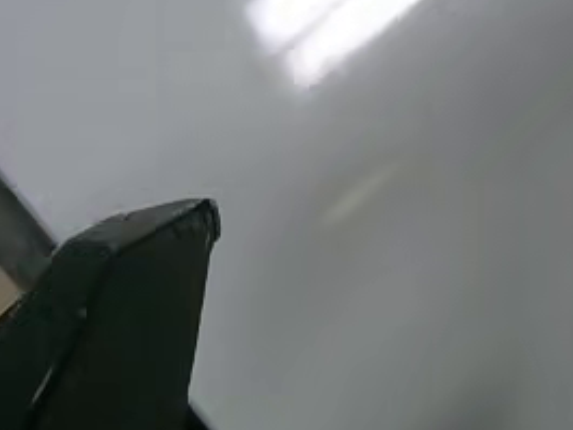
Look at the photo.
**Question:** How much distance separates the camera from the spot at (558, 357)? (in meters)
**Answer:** 0.166 meters or so.

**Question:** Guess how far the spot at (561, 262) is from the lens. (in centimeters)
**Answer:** It's about 16.8 centimeters away.

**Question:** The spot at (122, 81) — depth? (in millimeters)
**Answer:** It's roughly 160 millimeters from the lens.

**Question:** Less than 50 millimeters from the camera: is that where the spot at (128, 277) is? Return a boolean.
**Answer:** false

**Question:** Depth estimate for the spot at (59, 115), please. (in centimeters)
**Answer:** That's 15.9 centimeters.

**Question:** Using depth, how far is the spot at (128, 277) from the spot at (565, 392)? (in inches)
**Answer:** They're about 4.5 inches apart.

